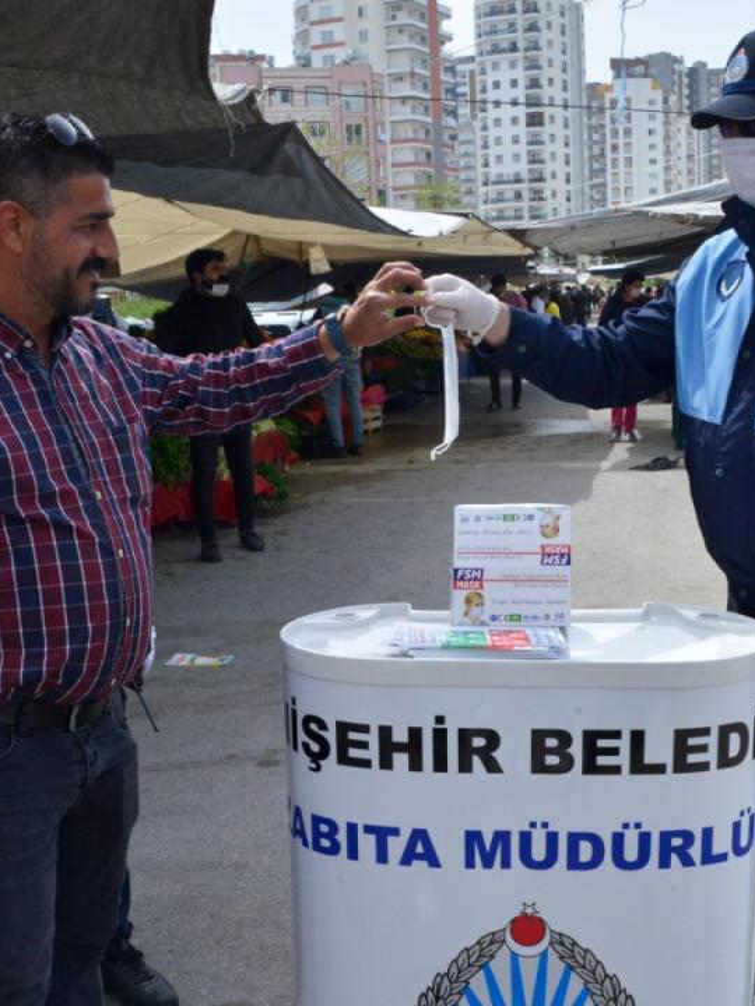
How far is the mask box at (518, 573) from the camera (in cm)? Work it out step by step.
Opposite edges: (511, 503), (512, 627)
Physical size ≈ 21.8 cm
Size in the image = sqrt((512 - 511)^2 + (627 - 503)^2) = 124 px
Focal length ≈ 1320 px
Distance = focal length * physical size / size in the image = 1320 * 21.8 / 124 = 232.1 cm
